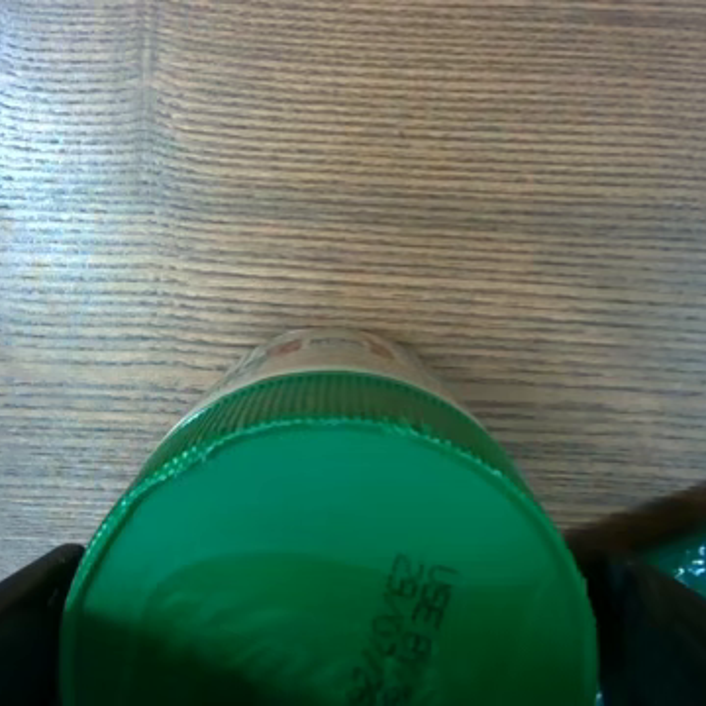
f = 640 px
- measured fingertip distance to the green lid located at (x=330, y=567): 2.2 centimetres
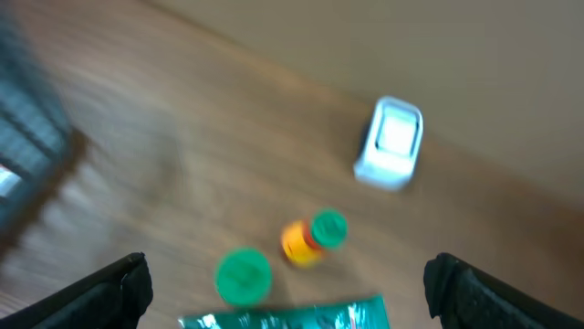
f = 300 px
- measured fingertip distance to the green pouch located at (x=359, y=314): 39.4 centimetres
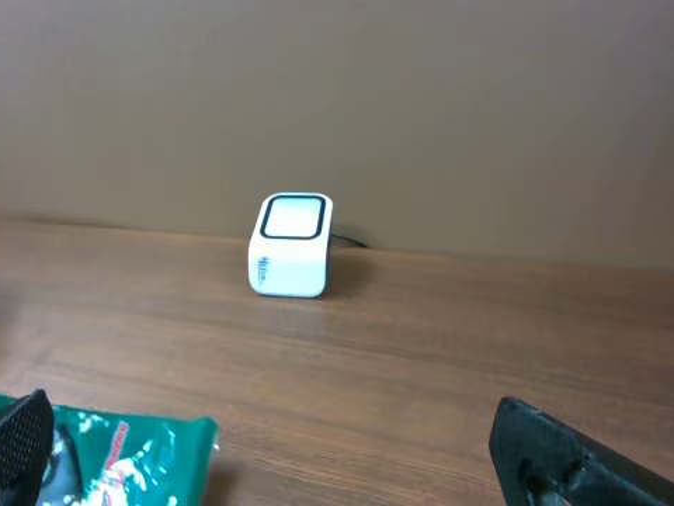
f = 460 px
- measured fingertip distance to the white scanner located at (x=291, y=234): 43.6 centimetres
